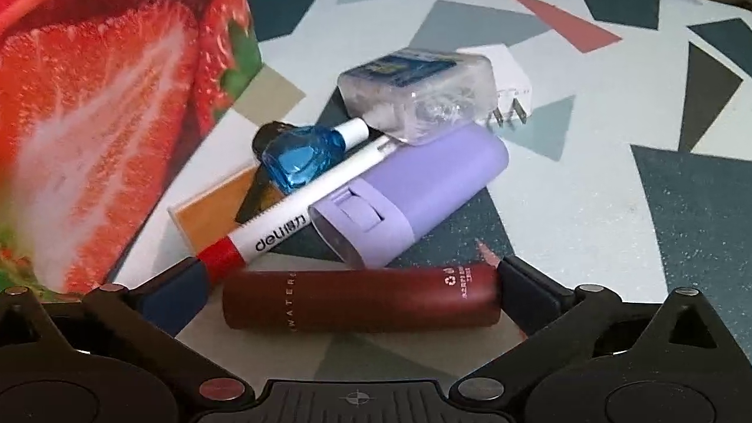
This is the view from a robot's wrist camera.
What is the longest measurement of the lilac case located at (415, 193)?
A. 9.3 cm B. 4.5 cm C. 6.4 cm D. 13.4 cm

A

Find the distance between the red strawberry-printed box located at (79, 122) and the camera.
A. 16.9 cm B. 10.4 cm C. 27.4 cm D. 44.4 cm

A

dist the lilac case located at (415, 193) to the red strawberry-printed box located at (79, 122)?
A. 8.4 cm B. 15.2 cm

B

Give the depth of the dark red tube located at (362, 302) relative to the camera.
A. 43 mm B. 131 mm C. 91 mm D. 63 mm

B

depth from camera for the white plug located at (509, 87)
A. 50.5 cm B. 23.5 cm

B

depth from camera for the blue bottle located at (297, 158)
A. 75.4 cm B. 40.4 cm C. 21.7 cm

C

